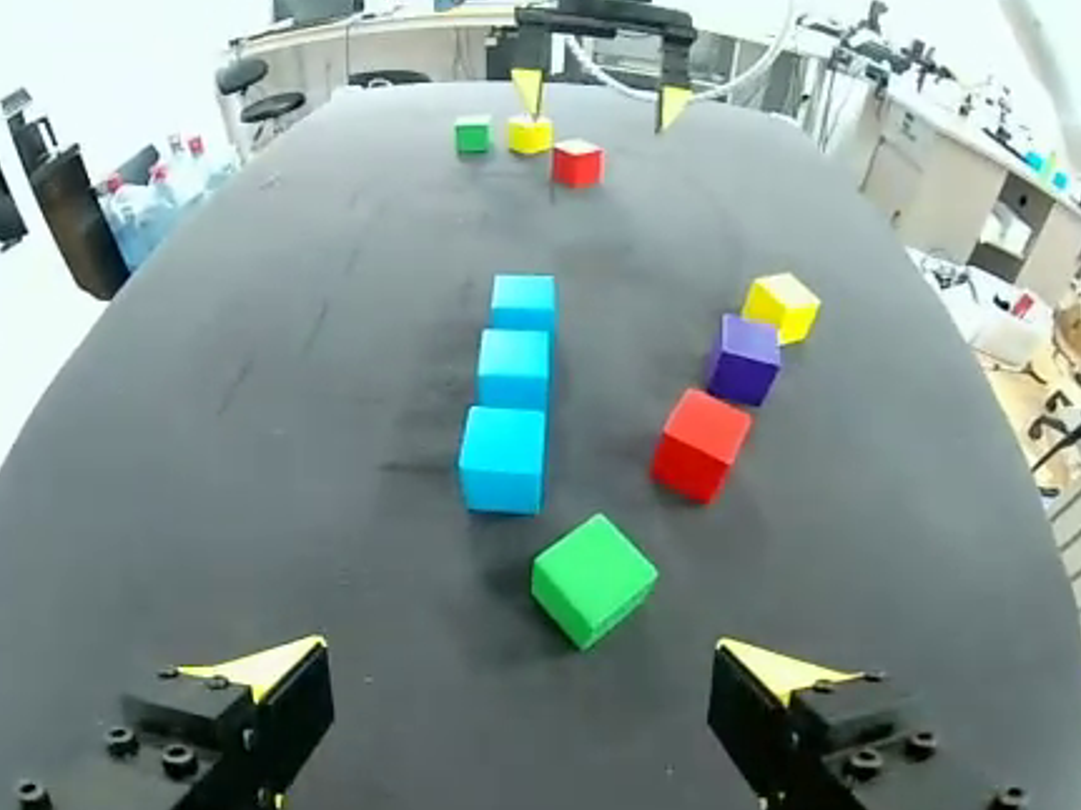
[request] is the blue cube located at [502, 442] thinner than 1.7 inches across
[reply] yes
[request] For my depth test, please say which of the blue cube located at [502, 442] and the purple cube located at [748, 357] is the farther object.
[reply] the purple cube
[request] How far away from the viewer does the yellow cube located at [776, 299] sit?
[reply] 10.2 inches
